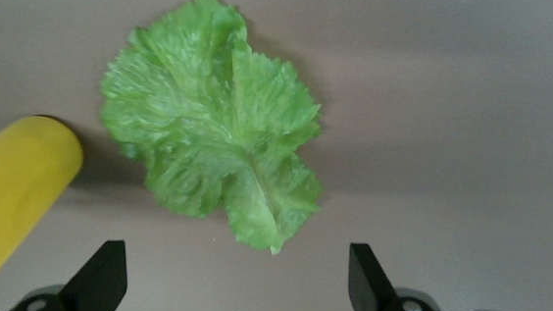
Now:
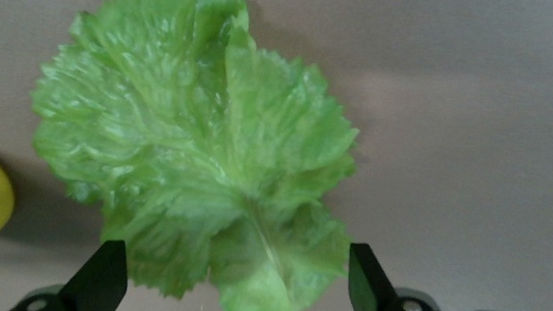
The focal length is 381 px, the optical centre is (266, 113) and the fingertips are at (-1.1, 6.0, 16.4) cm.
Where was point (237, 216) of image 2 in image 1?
[240, 165]
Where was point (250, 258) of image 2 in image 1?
[249, 195]
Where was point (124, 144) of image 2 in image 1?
[163, 116]
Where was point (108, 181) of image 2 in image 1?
[150, 142]
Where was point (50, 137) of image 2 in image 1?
[113, 112]
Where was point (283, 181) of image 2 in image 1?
[271, 142]
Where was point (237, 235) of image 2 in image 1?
[240, 179]
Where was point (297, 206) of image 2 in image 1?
[281, 158]
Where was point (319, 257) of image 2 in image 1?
[297, 197]
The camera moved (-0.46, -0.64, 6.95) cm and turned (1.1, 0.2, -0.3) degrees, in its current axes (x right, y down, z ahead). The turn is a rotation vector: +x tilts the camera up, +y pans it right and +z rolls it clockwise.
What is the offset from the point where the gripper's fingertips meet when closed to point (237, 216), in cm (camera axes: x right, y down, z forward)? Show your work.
Match in image 1: (240, 165)
Lens distortion: small
Without the rotation = (240, 165) rotated by (-1.1, -0.2, 0.3) degrees = (238, 172)
Disparity in y = 172 − 216 = -44 px
Pixels from centre = 172 − 113 = 59 px
Depth = (focal length × move down − pixels from centre × move ahead) ÷ disparity = (381 × (-0.64) − 59 × 6.95) ÷ (-44) = (-243.84 − 410.05) ÷ (-44) = -653.89 ÷ (-44) = 14.9 cm
Right of the camera = (x − centre x) × depth ÷ focal length = (237 − 266) × 14.9 ÷ 381 = -1.1 cm
Down from the camera = (y − centre y) × depth ÷ focal length = (216 − 113) × 14.9 ÷ 381 = 4.0 cm
Offset = (right, down, depth) − fingertips = (-1.1, 4.0, 14.9) − (-1.1, 6.0, 16.4) = (0.0, -2.0, -1.5) cm
Between the fingers? no
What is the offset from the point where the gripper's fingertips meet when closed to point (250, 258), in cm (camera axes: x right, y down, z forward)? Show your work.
Match in image 1: (249, 195)
Lens distortion: small
Without the rotation = (249, 195) rotated by (-1.1, -0.2, 0.3) degrees = (247, 203)
Disparity in y = 203 − 258 = -55 px
Pixels from centre = 203 − 113 = 90 px
Depth = (focal length × move down − pixels from centre × move ahead) ÷ disparity = (381 × (-0.64) − 90 × 6.95) ÷ (-55) = (-243.84 − 625.5) ÷ (-55) = -869.34 ÷ (-55) = 15.8 cm
Right of the camera = (x − centre x) × depth ÷ focal length = (250 − 266) × 15.8 ÷ 381 = -0.7 cm
Down from the camera = (y − centre y) × depth ÷ focal length = (258 − 113) × 15.8 ÷ 381 = 6.0 cm
Offset = (right, down, depth) − fingertips = (-0.7, 6.0, 15.8) − (-1.1, 6.0, 16.4) = (0.4, 0.0, -0.6) cm
Between the fingers? yes
